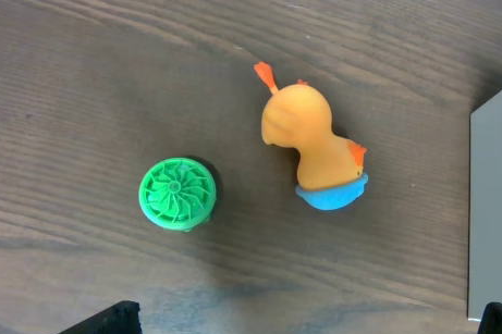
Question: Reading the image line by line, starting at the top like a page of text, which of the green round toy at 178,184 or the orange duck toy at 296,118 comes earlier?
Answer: the orange duck toy

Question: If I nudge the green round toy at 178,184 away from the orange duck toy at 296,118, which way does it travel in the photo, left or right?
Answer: left

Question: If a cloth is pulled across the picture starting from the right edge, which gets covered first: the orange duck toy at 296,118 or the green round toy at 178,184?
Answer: the orange duck toy

